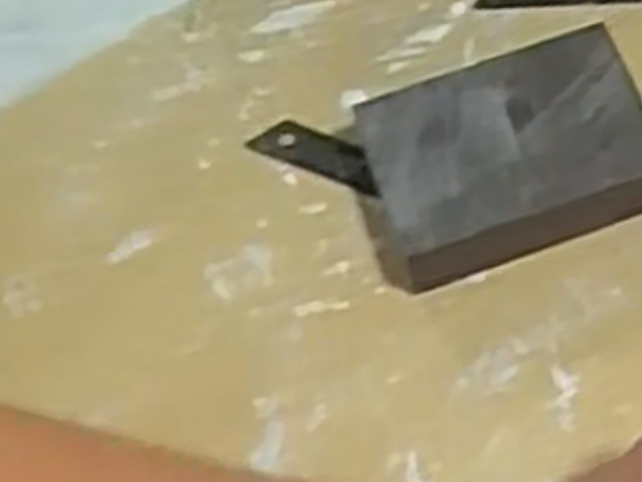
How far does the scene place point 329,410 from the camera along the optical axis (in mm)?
492

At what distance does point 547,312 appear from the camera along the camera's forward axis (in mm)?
484

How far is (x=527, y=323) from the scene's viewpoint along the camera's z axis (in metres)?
0.484

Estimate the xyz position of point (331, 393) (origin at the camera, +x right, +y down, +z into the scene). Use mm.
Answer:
(4, 52, 494)

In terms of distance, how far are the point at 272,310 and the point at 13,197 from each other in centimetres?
11.7

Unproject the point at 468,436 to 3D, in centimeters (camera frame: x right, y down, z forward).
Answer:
(5.0, 6.6, 47.5)

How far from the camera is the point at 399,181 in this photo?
0.497 metres

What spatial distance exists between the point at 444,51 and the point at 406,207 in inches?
3.84

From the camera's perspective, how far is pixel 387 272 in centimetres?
50.9

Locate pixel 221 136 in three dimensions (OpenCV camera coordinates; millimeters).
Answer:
(-37, -40, 555)

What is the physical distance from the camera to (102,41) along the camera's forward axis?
1.994 feet

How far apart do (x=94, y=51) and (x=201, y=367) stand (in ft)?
0.504

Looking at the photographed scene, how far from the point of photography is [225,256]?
53.2 cm

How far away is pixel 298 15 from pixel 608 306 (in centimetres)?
18.6

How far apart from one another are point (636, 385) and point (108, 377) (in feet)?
0.608

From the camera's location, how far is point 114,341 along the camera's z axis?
525 mm

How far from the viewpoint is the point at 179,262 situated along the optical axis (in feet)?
1.755

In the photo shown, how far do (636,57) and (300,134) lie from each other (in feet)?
0.433
